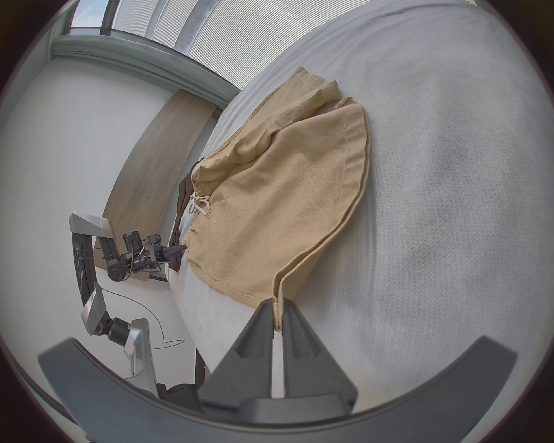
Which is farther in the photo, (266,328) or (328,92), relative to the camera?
(328,92)

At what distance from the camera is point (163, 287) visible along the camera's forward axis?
847mm

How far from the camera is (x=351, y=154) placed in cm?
11.2

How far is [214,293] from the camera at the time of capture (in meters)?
0.221

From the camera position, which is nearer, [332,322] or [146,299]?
[332,322]

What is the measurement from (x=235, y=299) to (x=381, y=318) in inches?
6.37

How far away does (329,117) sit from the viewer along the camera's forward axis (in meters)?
0.125

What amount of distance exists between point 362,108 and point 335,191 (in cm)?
8.4

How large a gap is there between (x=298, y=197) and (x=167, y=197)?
103.9 cm

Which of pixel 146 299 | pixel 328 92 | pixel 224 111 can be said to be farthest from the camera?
pixel 224 111

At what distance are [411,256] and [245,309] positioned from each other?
164 millimetres

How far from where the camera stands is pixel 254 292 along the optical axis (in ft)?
0.499

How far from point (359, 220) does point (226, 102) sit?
1.519 meters

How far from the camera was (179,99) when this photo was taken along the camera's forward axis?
897 millimetres

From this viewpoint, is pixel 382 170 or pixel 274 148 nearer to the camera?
pixel 382 170

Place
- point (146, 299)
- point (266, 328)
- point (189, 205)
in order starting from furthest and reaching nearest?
point (146, 299) → point (189, 205) → point (266, 328)

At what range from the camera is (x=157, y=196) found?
81.4cm

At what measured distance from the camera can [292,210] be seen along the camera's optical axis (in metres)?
0.149

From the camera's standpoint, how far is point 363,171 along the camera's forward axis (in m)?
0.100

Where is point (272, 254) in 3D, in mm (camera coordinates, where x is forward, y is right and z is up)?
(151, -4, -33)

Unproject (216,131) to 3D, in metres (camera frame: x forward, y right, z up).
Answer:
(0.826, -0.379, 0.571)

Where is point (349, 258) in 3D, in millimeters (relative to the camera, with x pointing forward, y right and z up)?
(93, 49, -25)

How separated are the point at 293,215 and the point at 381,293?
0.100m
